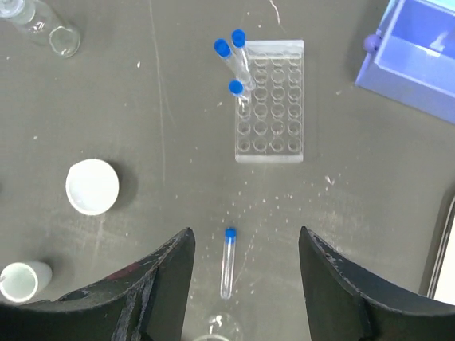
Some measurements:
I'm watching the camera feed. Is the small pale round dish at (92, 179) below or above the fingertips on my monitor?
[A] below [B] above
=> [B] above
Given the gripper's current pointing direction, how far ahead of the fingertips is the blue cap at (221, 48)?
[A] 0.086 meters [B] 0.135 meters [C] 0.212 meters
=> [C] 0.212 meters
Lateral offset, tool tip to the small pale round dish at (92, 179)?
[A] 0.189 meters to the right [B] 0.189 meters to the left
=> [B] 0.189 meters to the left
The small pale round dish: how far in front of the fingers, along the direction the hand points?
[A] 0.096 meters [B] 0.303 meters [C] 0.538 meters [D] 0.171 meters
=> [D] 0.171 meters
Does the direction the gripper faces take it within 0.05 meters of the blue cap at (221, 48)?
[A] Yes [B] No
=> [A] Yes
